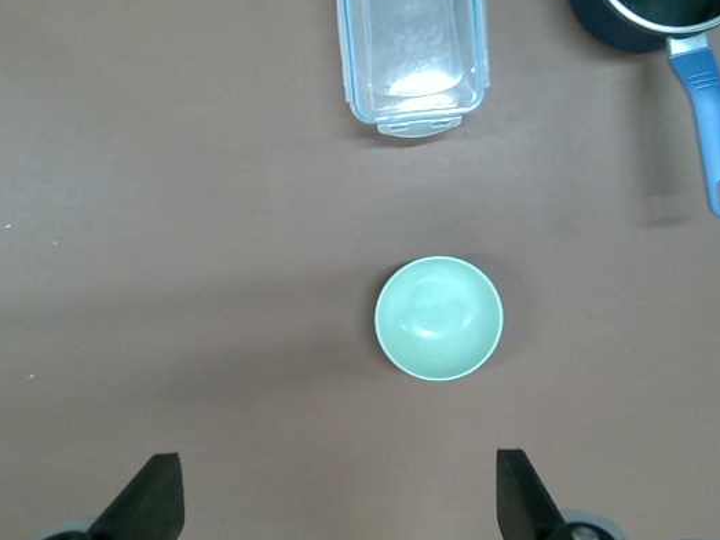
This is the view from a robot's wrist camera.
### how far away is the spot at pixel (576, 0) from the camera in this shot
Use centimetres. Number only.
53.7

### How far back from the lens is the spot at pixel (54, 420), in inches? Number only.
26.1

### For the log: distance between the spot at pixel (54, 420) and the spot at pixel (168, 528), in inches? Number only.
24.6

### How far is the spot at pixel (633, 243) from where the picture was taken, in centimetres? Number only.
58.3

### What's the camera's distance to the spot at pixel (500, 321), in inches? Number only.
22.7

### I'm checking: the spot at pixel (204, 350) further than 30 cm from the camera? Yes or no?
Yes

